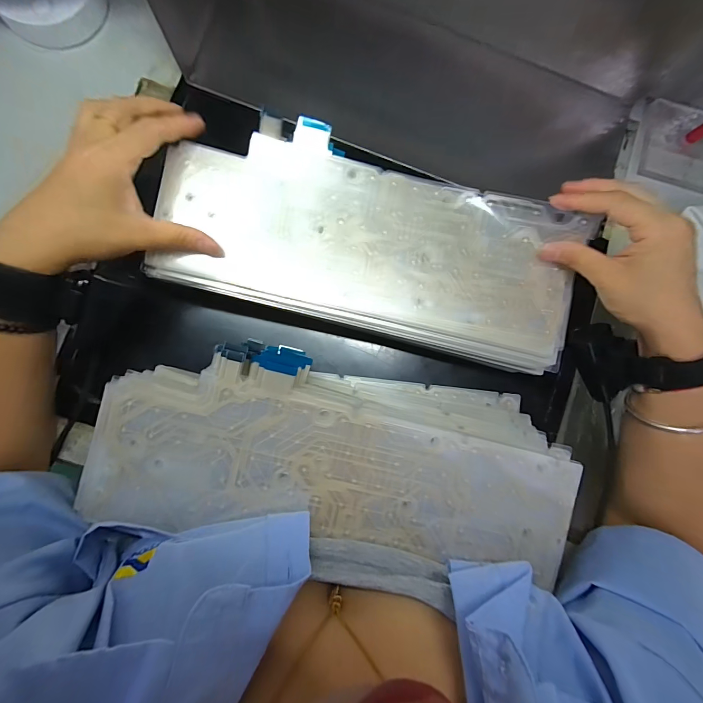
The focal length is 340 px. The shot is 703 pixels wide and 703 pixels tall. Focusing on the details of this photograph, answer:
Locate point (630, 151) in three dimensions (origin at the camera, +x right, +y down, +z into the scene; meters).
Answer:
(0.323, -0.231, 0.392)

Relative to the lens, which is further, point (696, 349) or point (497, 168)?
point (497, 168)

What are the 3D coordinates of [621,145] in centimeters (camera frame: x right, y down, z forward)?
(31.3, -23.8, 39.1)

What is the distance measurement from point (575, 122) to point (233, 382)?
512 millimetres

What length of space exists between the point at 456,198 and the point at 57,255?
301 millimetres

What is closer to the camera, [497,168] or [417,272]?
[417,272]

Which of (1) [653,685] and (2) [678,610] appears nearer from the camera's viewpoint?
(1) [653,685]

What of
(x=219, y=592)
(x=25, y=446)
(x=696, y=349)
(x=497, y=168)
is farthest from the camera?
(x=497, y=168)

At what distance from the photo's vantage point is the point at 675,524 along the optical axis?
0.941 feet

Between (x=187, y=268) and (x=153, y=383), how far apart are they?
9.7 cm

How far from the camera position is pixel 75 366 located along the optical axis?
315 mm

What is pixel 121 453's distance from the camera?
0.781ft

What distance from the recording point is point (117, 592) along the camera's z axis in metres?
0.19

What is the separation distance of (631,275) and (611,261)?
1.7 cm

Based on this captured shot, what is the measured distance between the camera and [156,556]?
0.660ft

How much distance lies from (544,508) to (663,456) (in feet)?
0.39

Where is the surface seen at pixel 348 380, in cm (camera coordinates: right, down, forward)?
(-0.3, 2.8, 33.0)

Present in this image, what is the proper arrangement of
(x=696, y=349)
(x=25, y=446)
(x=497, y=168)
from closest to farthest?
(x=696, y=349)
(x=25, y=446)
(x=497, y=168)

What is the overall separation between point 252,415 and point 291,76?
521mm

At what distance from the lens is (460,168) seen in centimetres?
54.4

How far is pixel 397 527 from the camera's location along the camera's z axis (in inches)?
10.06

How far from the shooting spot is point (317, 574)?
22.1cm

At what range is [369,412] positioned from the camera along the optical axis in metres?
0.25
